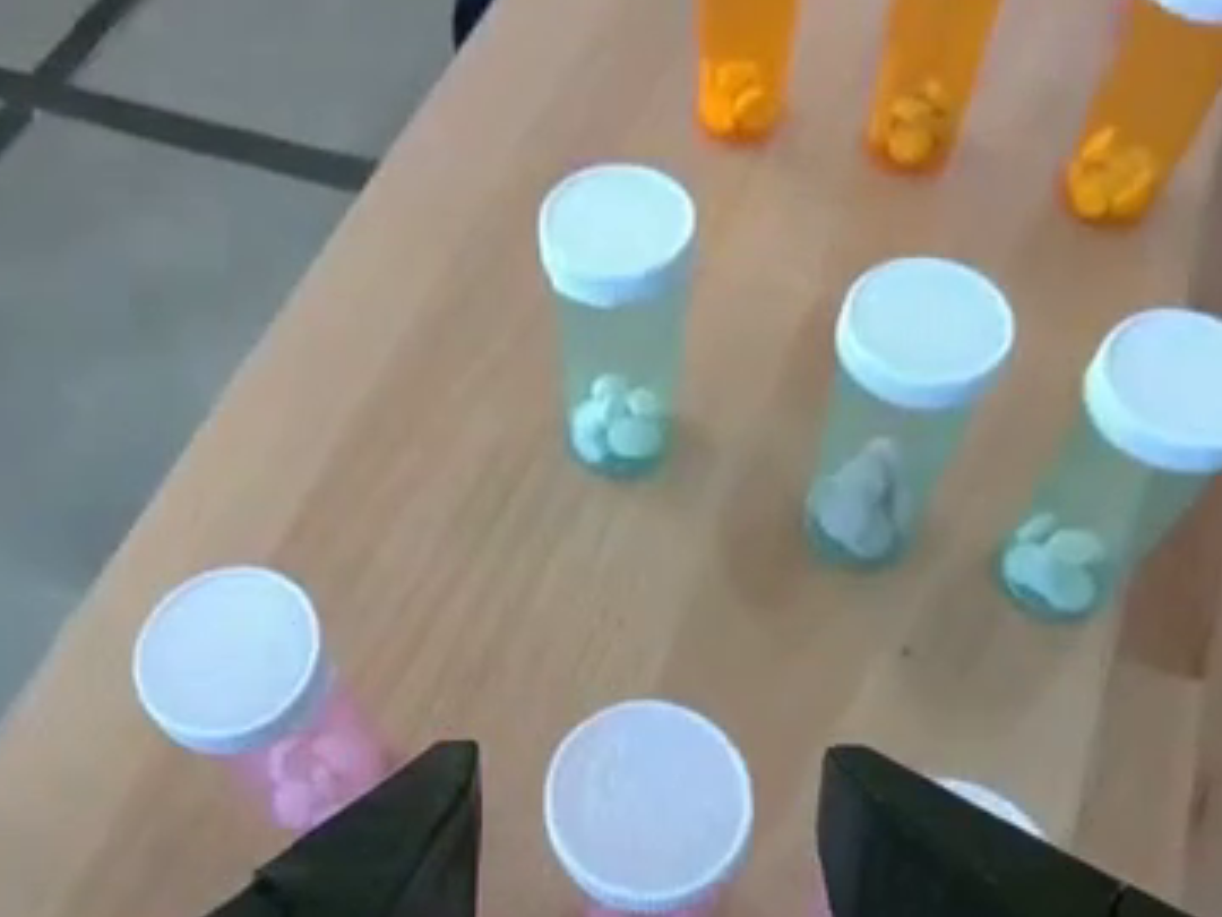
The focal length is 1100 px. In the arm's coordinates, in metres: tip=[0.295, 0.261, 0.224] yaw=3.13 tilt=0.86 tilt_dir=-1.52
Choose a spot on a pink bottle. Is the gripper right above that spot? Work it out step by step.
Pink bottle: at (646, 820)
Where the gripper would land: (670, 876)
Gap right in the picture ≈ -0.003 m
Gap up in the picture ≈ 0.007 m
Picture right, in the arm's axes = (cos(yaw), sin(yaw)) = (cos(3.13), sin(3.13)) = (-1.000, 0.012)
Picture up, in the arm's axes = (-sin(yaw), cos(yaw)) = (-0.012, -1.000)
Move = gap right * picture right + gap up * picture up = -0.003 * (-1.000, 0.012) + 0.007 * (-0.012, -1.000) = (0.003, -0.007) m
New position = tip + move = (0.295, 0.261) + (0.003, -0.007) = (0.298, 0.254) m
Distance to move = sqrt(0.003^2 + (-0.007)^2) = 0.008 m
Lined up (within 0.02 m)? 0.008 < 0.02, so yes
